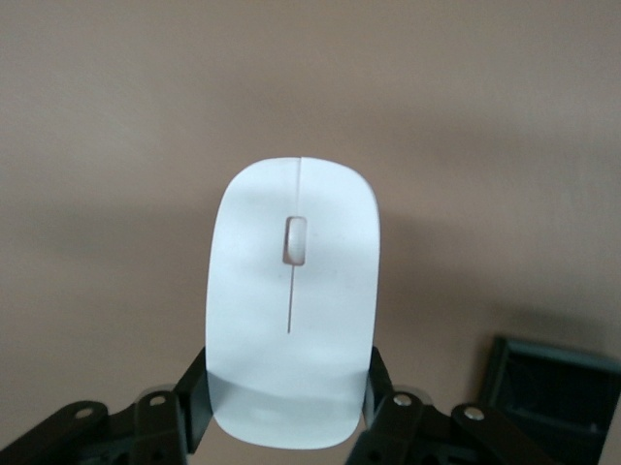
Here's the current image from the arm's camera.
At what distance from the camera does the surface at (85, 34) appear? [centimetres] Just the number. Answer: 22.0
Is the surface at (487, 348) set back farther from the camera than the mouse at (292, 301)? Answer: yes
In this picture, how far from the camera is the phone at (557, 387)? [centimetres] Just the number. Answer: 21.6
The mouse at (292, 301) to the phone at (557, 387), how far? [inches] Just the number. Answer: 7.4
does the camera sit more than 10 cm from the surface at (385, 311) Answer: yes
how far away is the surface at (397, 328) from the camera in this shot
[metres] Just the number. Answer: 0.231
